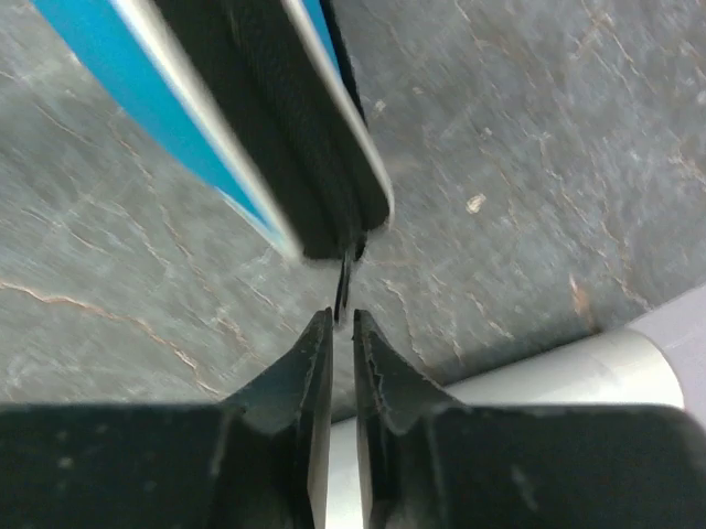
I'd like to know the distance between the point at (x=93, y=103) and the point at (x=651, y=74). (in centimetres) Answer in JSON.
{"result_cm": 23.9}
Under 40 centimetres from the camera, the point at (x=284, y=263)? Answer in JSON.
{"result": true}
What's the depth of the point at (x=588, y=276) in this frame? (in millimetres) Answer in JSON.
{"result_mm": 283}
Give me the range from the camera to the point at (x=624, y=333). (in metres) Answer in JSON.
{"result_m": 0.293}
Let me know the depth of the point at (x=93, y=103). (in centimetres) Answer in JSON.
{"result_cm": 15.8}
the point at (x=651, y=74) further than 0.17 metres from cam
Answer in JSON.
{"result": true}
